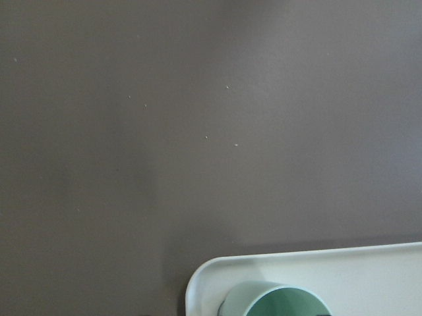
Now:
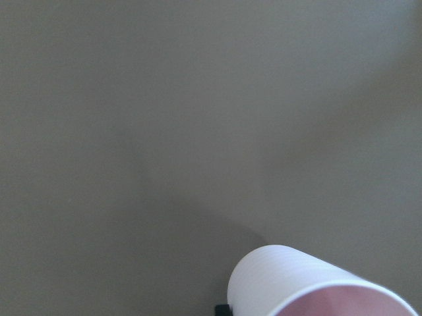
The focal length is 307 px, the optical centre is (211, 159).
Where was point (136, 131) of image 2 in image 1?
out of view
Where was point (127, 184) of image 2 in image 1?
out of view
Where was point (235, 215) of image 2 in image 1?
out of view
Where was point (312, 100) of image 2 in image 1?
out of view
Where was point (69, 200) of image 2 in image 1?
out of view
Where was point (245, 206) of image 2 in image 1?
out of view
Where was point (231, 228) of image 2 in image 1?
out of view
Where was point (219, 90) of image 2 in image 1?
out of view
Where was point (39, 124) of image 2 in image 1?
out of view
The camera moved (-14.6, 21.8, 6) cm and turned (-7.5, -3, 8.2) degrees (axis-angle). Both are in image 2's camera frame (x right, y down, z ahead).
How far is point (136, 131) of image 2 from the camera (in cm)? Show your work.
In image 1: out of view, so can't triangulate
Depth ≈ 21.5 cm
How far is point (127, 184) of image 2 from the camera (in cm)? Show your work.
In image 1: out of view, so can't triangulate
Depth ≈ 21.2 cm
